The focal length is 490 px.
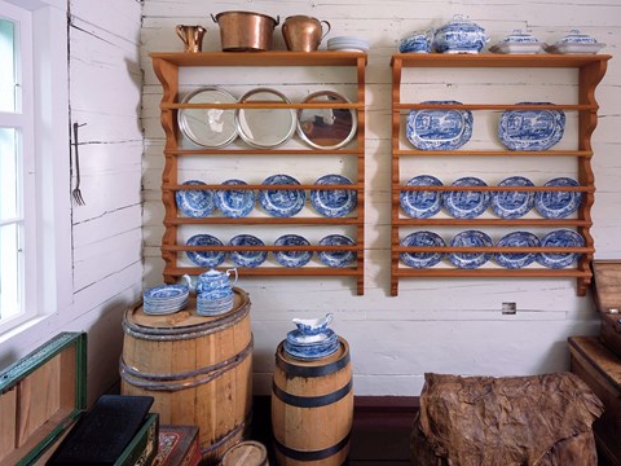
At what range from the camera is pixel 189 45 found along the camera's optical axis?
202cm

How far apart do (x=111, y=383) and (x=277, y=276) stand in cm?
80

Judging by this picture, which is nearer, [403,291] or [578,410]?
[578,410]

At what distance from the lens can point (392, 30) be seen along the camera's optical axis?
2.13 meters

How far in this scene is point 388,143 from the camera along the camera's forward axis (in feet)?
7.07

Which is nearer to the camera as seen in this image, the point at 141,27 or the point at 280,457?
the point at 280,457

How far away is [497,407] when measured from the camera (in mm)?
1610

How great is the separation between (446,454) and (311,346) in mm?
571

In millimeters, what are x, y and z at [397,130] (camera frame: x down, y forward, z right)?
(-437, 2060, 373)

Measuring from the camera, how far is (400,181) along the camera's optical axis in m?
2.16

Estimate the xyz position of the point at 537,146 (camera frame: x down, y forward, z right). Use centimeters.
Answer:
(-38, 209, 100)

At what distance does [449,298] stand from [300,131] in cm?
100

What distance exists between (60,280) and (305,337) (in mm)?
854

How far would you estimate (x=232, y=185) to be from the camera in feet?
6.85

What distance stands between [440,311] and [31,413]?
1.59 m

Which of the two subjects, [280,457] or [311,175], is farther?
[311,175]

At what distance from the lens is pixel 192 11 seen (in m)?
2.18

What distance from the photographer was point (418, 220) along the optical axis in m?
2.08

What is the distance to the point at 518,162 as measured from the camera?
213cm

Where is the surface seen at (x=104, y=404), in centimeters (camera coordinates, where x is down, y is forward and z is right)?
(51, 149, -61)

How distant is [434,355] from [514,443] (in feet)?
2.24
